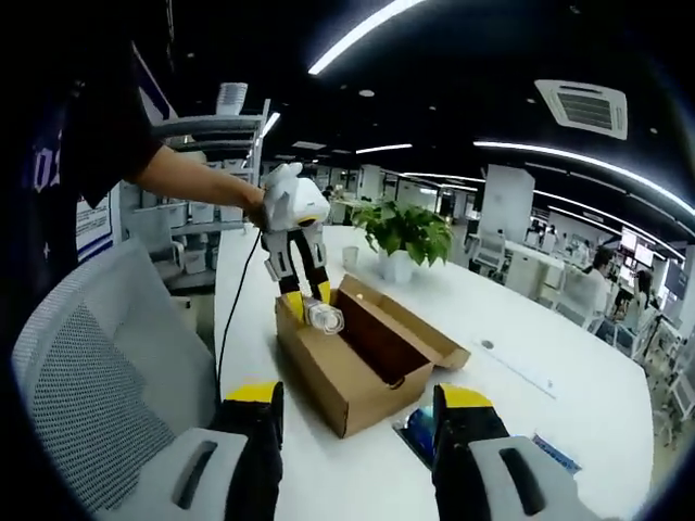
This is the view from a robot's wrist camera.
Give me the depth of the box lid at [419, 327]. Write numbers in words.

twenty-one inches

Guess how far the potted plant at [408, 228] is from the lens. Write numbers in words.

thirty inches

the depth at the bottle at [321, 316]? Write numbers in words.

ten inches

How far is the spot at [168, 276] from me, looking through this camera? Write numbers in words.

fifty-four inches

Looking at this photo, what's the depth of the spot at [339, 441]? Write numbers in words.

ten inches

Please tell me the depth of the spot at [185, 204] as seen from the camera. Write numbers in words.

sixty-six inches

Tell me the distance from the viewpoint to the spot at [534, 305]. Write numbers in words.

thirty-two inches

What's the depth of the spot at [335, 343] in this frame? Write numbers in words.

nineteen inches

